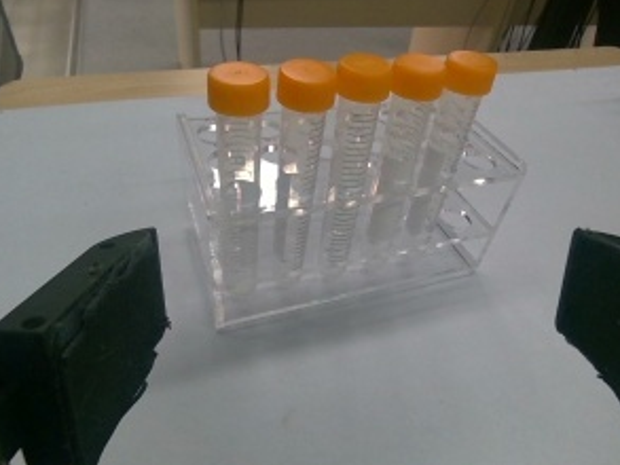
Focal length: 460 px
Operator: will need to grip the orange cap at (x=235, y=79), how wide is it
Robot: 0.8in
